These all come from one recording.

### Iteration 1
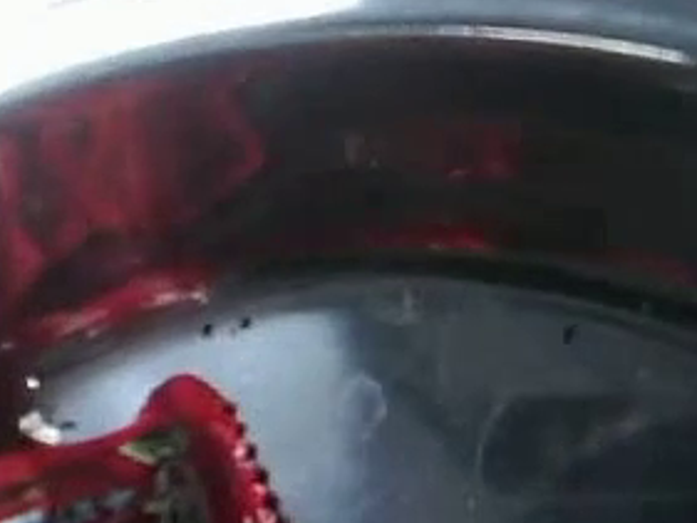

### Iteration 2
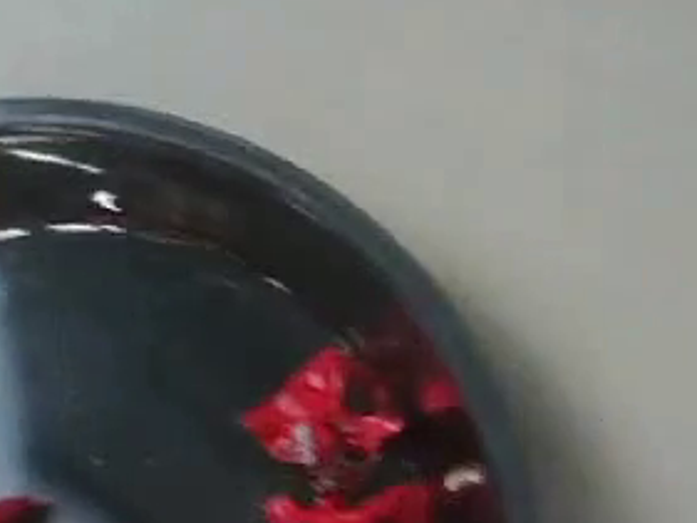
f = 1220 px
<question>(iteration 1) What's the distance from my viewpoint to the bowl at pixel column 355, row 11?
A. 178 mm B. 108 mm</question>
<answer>B.</answer>

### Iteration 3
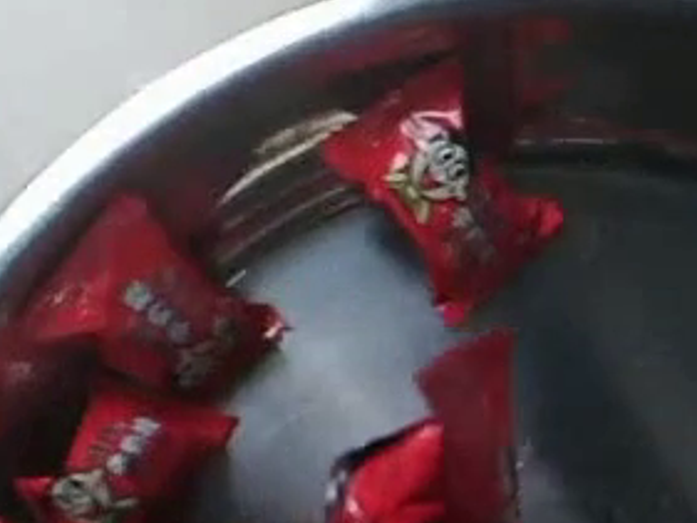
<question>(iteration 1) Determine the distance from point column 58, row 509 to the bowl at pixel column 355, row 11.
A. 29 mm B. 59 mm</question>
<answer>B.</answer>
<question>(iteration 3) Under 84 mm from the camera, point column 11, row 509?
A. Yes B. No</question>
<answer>B.</answer>
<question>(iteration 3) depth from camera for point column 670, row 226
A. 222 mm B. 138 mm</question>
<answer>A.</answer>
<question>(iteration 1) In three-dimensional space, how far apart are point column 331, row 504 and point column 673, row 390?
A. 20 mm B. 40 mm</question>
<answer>B.</answer>
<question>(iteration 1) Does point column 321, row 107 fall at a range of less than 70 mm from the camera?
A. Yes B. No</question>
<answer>B.</answer>
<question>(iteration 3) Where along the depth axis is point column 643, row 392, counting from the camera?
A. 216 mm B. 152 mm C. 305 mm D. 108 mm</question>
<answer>A.</answer>
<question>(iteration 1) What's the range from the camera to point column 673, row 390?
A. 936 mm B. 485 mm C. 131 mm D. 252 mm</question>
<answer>C.</answer>
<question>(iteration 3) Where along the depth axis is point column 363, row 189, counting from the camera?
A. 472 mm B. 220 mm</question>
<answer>B.</answer>
